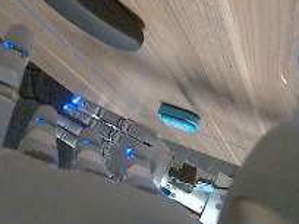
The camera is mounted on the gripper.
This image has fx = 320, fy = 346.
**Question:** Does point x=213, y=28 appear deeper in the image than point x=132, y=81? (yes/no)
**Answer:** no

**Question:** Does point x=34, y=88 appear deeper in the image than point x=223, y=46? (yes/no)
**Answer:** yes

**Question:** Does point x=235, y=9 appear deeper in the image than point x=163, y=28? (yes/no)
**Answer:** no

**Question:** Let me know the depth of point x=157, y=82. [inches] Digits only.
**Answer:** 23.2

